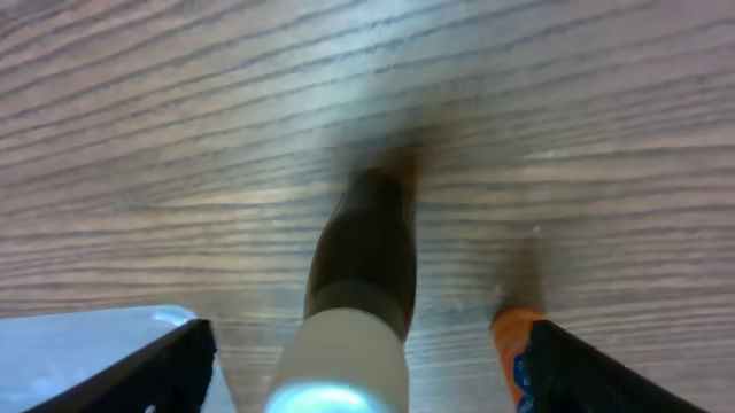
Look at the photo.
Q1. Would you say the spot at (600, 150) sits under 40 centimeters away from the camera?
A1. Yes

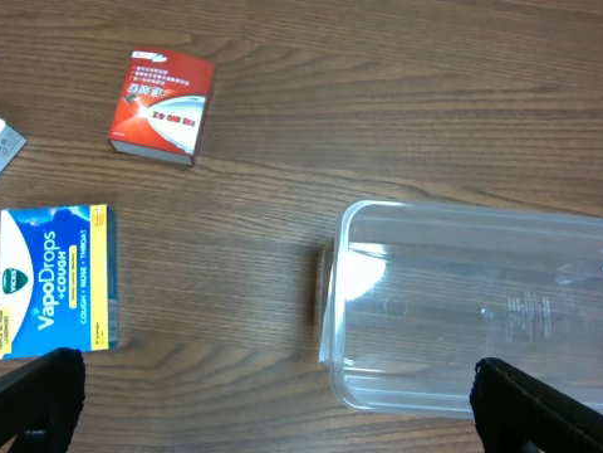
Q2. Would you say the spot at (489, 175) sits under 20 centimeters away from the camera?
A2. No

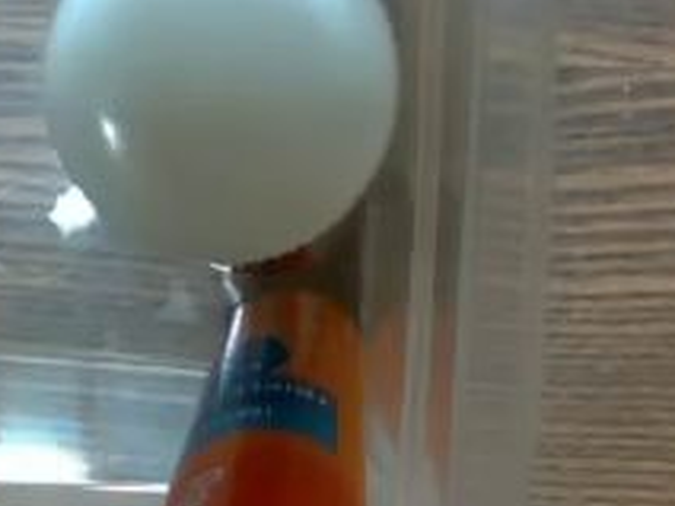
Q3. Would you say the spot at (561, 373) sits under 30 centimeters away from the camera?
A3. Yes

